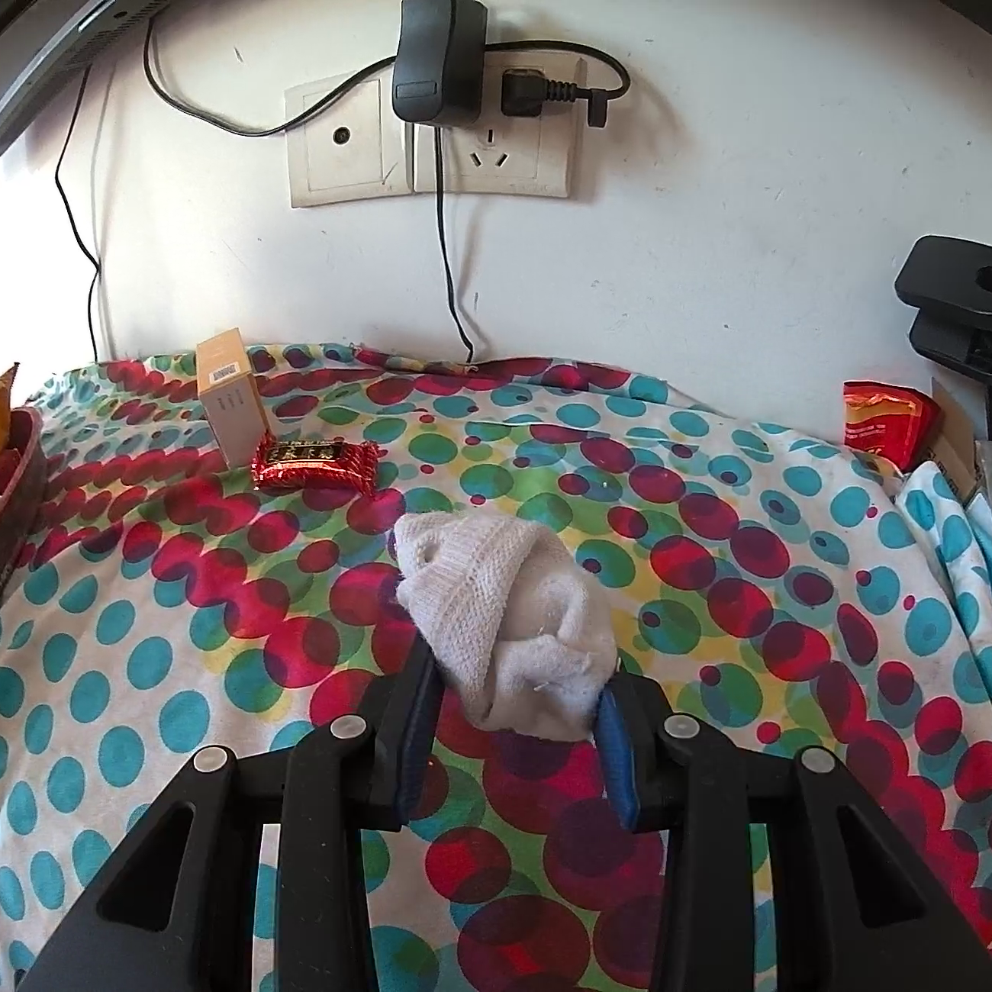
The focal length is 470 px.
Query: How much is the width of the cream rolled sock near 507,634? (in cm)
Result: around 4.2cm
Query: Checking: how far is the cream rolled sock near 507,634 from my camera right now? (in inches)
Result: around 4.0in
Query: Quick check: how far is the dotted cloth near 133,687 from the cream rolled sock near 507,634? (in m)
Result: around 0.153m
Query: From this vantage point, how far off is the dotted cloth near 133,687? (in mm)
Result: around 129mm
